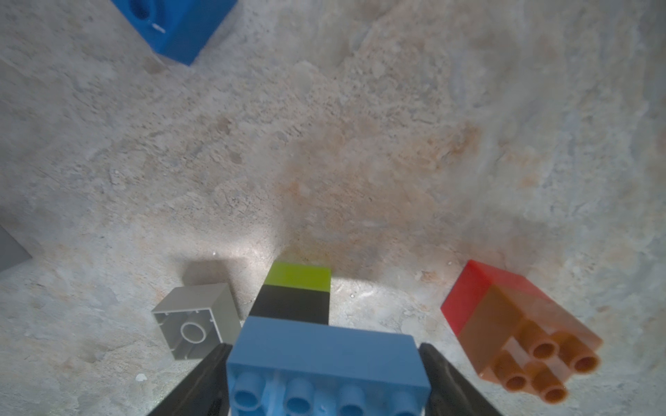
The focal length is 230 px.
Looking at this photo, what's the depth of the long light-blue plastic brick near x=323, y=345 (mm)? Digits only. 75
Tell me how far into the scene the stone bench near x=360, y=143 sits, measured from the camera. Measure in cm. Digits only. 10.6
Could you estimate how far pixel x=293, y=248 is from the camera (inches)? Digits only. 5.0
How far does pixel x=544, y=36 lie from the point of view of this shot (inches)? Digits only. 3.5
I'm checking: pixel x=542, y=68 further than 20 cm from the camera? nope
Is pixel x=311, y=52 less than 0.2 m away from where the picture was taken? yep
